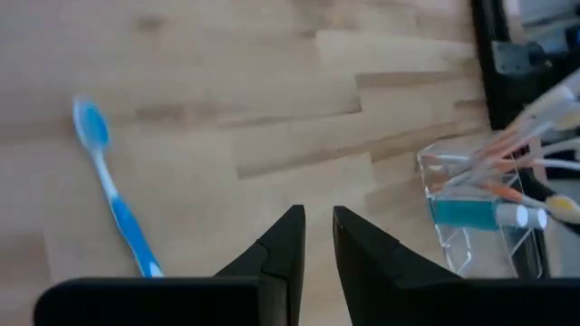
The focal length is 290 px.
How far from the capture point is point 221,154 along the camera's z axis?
0.237 meters

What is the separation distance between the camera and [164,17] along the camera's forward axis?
0.219m

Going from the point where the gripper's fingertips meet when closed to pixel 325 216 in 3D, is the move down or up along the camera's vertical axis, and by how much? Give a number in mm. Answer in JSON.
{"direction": "down", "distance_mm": 31}

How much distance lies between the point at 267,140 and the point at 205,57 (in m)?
0.084

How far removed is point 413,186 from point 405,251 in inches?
12.27

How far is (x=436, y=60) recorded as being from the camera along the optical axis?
1.301 ft

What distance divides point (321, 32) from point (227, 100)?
0.129 metres

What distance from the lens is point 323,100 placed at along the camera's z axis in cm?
29.3

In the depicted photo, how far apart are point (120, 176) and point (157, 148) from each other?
0.100ft

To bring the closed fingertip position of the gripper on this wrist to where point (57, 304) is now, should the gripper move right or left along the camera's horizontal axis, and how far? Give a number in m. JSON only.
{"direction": "left", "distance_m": 0.039}

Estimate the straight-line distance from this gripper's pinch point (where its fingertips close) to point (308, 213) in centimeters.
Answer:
16.9

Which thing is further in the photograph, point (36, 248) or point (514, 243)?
point (514, 243)

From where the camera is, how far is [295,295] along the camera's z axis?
0.075 m

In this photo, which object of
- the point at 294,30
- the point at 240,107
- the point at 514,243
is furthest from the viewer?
the point at 514,243

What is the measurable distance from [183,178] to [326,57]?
0.605ft

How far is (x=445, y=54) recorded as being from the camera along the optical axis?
16.09 inches

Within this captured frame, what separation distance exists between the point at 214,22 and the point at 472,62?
1.309 feet

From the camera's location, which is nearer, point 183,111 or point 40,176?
point 40,176

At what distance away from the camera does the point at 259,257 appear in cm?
6.6

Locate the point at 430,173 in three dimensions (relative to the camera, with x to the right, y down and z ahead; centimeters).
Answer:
(17.5, 1.0, 37.0)

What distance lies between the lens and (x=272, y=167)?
26.0 cm

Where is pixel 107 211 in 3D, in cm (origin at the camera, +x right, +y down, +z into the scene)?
(-12.4, 3.1, 19.4)

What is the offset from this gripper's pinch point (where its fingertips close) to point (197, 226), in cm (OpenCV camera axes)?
(-8.3, 2.8, 11.5)

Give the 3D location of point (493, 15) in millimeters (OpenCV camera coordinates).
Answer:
(323, -242, 467)

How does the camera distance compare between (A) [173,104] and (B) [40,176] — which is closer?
(B) [40,176]

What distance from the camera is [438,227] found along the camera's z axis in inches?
14.82

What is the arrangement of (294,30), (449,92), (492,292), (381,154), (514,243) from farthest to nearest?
(514,243) → (449,92) → (381,154) → (294,30) → (492,292)
